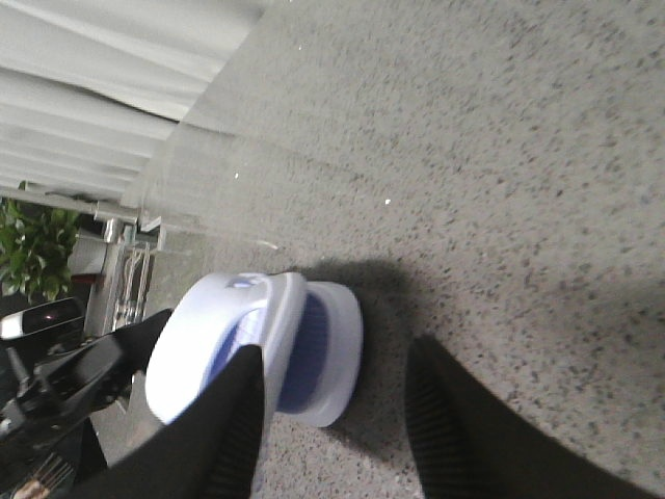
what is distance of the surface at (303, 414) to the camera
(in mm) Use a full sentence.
The estimated depth of the surface at (303, 414) from the camera is 275 millimetres.

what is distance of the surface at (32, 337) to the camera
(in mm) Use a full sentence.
The estimated depth of the surface at (32, 337) from the camera is 452 millimetres.

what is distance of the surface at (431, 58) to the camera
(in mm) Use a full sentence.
The estimated depth of the surface at (431, 58) from the camera is 284 millimetres.

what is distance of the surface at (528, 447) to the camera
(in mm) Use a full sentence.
The estimated depth of the surface at (528, 447) from the camera is 71 millimetres.

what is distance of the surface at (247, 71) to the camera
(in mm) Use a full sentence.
The estimated depth of the surface at (247, 71) from the camera is 611 millimetres.

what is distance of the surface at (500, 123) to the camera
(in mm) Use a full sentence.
The estimated depth of the surface at (500, 123) from the camera is 227 millimetres.

